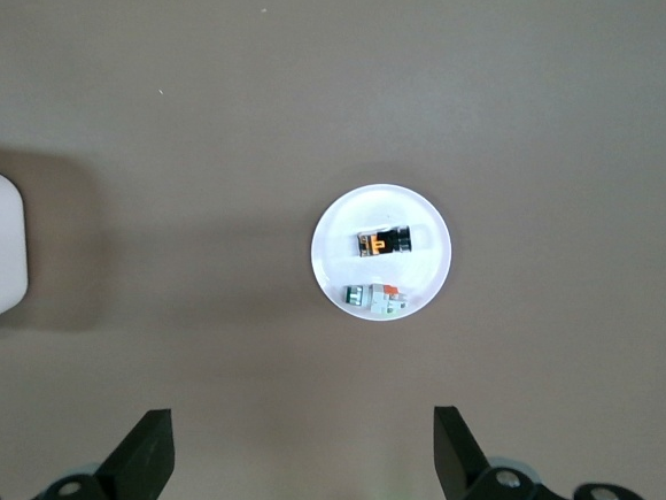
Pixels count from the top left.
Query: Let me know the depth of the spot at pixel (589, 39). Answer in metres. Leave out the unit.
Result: 0.546
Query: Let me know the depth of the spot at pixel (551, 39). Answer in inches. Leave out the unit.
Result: 21.6
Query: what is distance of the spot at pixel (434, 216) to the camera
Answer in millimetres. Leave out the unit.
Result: 585
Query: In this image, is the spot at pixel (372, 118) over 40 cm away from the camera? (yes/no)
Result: Yes.
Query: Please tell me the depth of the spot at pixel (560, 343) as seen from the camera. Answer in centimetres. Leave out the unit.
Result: 62.3
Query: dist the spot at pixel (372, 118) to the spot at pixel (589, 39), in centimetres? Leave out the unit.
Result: 28.2
